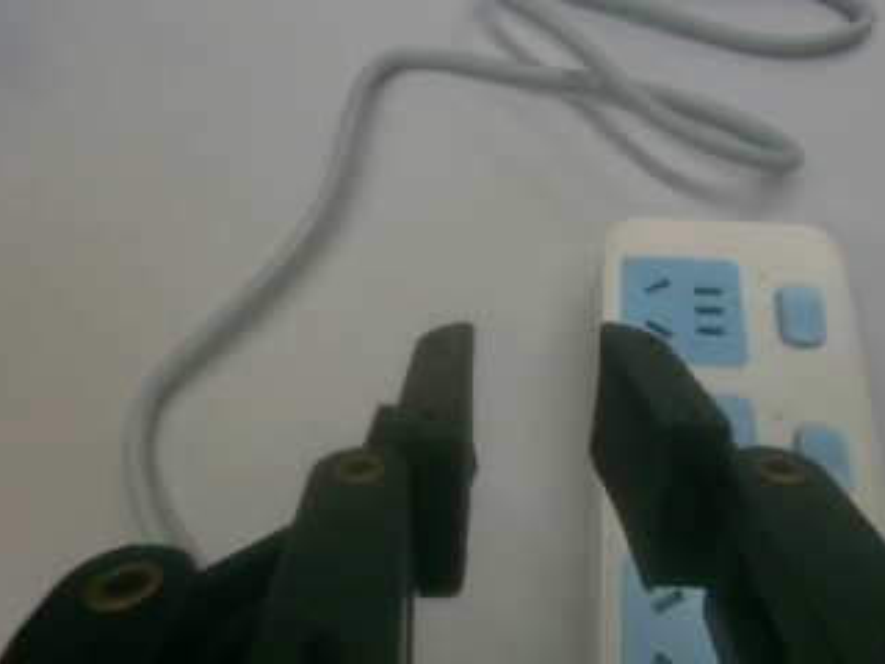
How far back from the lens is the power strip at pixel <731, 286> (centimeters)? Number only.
17.3
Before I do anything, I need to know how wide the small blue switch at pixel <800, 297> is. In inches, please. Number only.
0.5
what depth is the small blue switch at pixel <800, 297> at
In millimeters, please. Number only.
169
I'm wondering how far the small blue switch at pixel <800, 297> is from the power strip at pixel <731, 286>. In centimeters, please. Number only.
1.9
